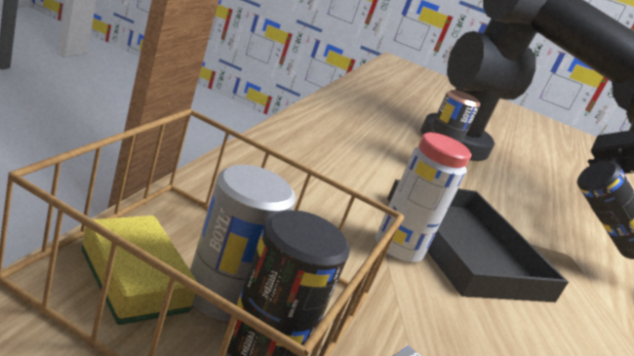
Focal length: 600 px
Say the depth of the can near (235, 231).
around 46.6 centimetres
distance from camera to the jar near (424, 195)?
around 65.4 centimetres
What's the camera's distance to the point at (548, 279)?
around 71.0 centimetres
Depth-wise, the tray near (490, 254) or the sponge near (133, 275): which comes first?
the sponge
Need to know if the point at (399, 327) is further from the camera than the point at (280, 291). Write 1 for yes and 0 for no.
1
What distance is the point at (431, 141) from the camera at?
around 64.8 centimetres
For this image, determine the depth of the point at (614, 63).
around 92.8 centimetres
how much farther is the point at (435, 107) compared to the point at (14, 178)
around 91.0 centimetres
